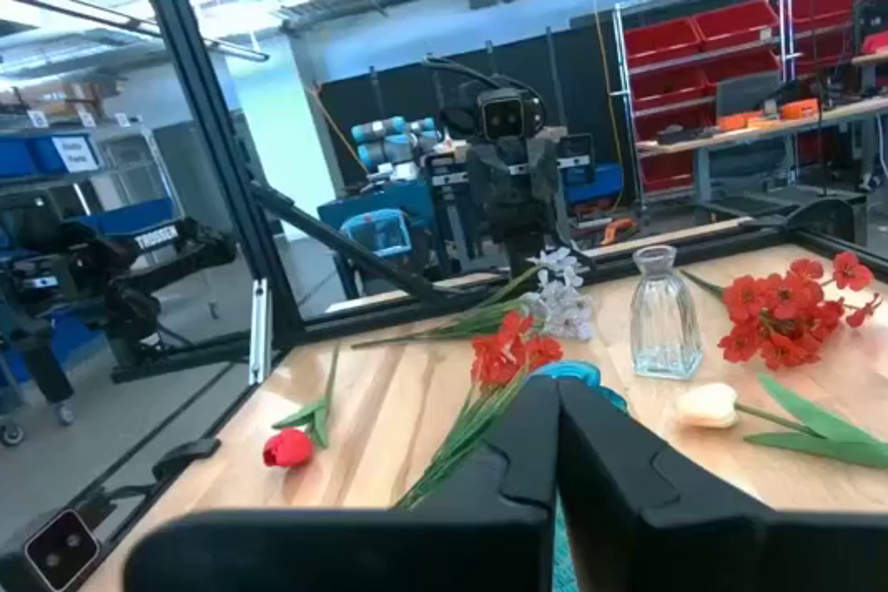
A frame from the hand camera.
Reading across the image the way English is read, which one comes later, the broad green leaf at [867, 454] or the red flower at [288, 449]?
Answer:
the broad green leaf
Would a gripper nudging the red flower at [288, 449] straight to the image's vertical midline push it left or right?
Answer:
right
